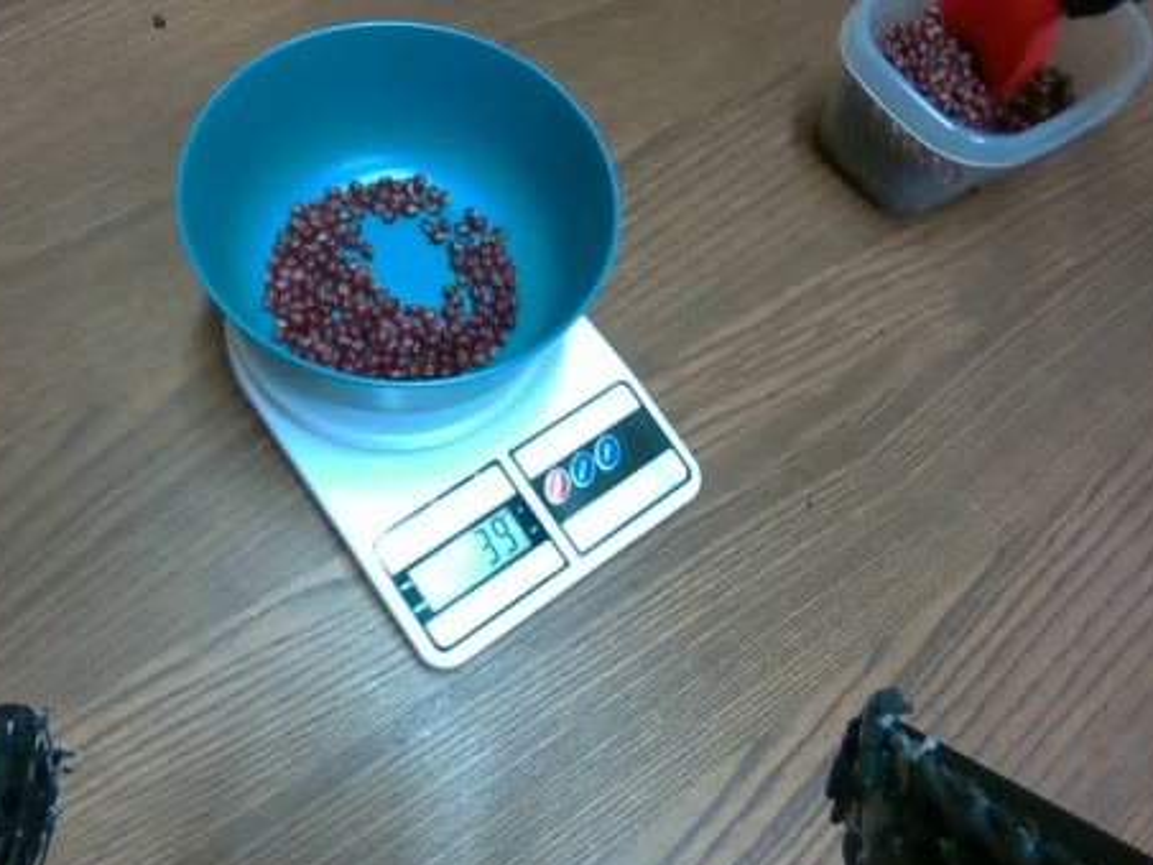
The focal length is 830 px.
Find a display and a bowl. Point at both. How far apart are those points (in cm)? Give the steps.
Display: at (491, 544), depth: about 35.2 cm
Bowl: at (378, 100), depth: about 36.1 cm
Gap across the image: about 19.9 cm
Depth gap = 36.1 - 35.2 = 0.9 cm
Distance = sqrt(gap across the image^2 + depth gap^2) = sqrt(19.9^2 + 0.9^2) = 19.9 cm
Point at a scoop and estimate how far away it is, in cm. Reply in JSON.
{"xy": [1006, 47], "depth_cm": 42.9}
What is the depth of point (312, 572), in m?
0.359
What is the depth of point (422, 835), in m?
0.326
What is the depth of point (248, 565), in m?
0.357
